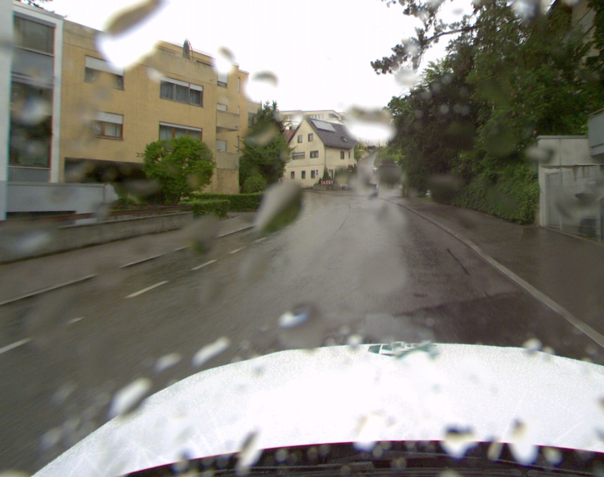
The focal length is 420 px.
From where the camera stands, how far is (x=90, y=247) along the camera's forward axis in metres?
11.6

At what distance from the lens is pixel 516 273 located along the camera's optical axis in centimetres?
647

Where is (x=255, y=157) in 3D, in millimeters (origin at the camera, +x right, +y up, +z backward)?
(-3122, 5927, -31939)

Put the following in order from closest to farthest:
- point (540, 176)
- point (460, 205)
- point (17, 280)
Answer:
point (17, 280)
point (540, 176)
point (460, 205)

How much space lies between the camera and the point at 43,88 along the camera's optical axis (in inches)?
931

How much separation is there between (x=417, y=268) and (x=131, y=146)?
73.3 feet

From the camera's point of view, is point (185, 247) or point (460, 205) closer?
point (185, 247)

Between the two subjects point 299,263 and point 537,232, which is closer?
point 299,263

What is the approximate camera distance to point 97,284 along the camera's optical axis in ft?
26.1

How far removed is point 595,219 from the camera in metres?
8.58

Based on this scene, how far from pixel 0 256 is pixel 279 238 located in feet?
20.8

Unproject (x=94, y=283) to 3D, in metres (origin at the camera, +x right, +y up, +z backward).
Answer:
(-3.27, -0.65, -8.11)

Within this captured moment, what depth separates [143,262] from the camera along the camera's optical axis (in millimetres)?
10092

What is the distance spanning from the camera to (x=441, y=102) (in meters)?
24.7

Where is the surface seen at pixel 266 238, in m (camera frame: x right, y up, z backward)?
(-0.89, 0.04, -13.12)

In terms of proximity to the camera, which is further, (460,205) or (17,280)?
(460,205)

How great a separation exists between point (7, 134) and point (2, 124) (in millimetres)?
304

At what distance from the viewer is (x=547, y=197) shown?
1161 cm

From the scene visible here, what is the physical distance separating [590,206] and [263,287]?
7.75m

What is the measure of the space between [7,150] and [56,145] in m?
9.06

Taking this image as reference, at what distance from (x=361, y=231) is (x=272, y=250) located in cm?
435

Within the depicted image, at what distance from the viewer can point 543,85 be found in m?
13.2

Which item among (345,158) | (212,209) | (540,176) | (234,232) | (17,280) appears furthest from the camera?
(345,158)
